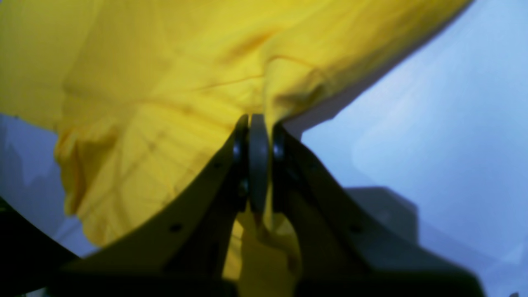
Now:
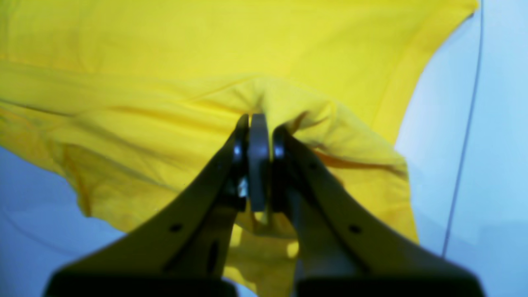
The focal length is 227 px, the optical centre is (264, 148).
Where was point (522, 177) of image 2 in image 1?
out of view
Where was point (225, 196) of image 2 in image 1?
on the gripper
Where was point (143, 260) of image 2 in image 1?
on the gripper
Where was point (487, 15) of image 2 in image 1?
out of view
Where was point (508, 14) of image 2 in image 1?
out of view
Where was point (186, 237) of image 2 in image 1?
on the gripper
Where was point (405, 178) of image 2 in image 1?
out of view
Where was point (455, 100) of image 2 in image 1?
out of view
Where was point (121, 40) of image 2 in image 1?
out of view
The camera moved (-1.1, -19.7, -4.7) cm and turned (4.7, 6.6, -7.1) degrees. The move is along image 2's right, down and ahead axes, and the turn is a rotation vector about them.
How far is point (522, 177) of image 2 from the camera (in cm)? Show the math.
Same point in image 1: out of view, so can't triangulate
Estimated depth ≈ 13.4 cm
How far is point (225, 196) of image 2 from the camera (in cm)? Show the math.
Same point in image 1: it moves with the camera, so can't triangulate
Estimated depth ≈ 7.6 cm
